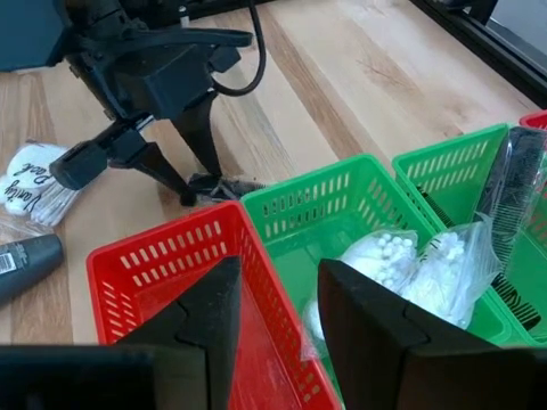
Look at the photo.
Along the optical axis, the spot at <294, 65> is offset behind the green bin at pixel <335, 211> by 0.132 metres.
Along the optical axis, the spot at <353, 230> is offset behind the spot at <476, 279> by 0.112 metres.
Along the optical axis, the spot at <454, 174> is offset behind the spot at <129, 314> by 0.066 metres.
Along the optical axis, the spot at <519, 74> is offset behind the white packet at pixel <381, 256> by 0.210 metres.
